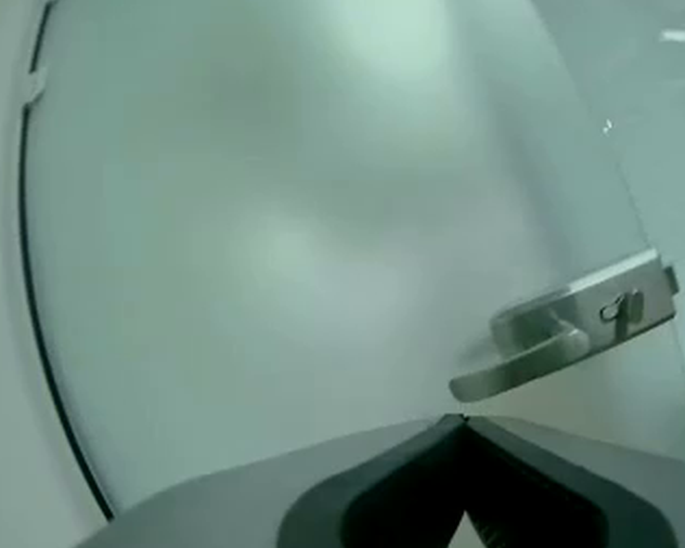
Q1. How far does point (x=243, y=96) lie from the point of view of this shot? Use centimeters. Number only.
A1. 45.6

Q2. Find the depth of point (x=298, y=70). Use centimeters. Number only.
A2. 44.9

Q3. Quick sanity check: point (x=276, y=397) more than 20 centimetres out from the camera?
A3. yes

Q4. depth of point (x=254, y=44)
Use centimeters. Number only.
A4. 45.7

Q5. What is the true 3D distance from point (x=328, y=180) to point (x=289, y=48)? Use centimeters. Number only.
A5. 22.3

